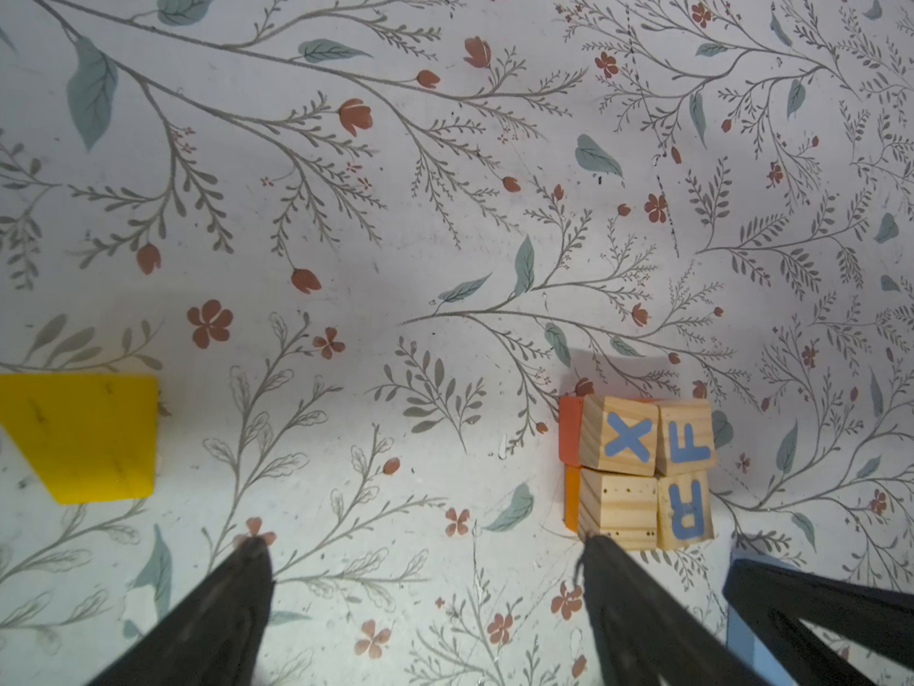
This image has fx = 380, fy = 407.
Sideways, where's the yellow block @ 76,436 compared to the fingertips? (Unit: inches) Left: 4.2 in.
Along the tool's pointing axis, how far past the tip is the yellow block @ 76,436? (Unit: inches) Around 1.2 in.
